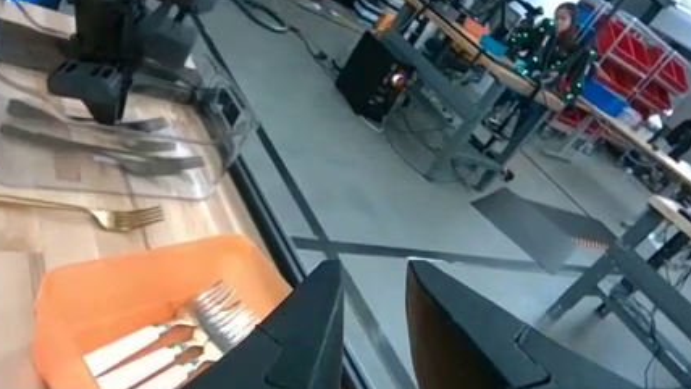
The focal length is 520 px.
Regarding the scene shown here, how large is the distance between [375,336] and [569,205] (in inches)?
136.13

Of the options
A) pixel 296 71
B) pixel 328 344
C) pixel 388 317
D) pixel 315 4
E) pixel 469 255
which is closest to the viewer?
pixel 328 344

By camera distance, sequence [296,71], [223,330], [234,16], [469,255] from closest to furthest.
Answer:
[223,330]
[469,255]
[296,71]
[234,16]

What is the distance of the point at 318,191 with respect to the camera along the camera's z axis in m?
2.76

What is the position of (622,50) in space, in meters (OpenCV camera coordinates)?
(2.786, -1.446, 5.301)

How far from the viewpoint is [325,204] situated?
269.2 cm

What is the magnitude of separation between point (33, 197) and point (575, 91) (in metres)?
3.65

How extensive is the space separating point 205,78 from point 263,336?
710mm

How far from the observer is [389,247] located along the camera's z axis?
2.67m

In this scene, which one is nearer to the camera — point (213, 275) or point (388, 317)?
point (213, 275)

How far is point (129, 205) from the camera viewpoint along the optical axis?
518mm

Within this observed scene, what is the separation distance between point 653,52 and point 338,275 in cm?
626.1

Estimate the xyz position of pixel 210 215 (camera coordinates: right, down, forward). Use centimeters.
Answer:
(-14.9, 2.3, 57.5)

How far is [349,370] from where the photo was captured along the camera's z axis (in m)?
0.48

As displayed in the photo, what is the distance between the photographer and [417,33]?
3991mm

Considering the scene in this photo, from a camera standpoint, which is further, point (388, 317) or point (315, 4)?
point (315, 4)

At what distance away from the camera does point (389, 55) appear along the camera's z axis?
3.81 metres

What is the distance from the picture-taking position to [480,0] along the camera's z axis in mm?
3658

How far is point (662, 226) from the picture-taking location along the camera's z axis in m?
2.77

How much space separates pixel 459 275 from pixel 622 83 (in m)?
3.89

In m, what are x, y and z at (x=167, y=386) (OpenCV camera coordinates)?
(-0.130, 0.139, 0.375)

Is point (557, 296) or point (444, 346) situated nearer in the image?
point (444, 346)

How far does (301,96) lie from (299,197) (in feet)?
4.39
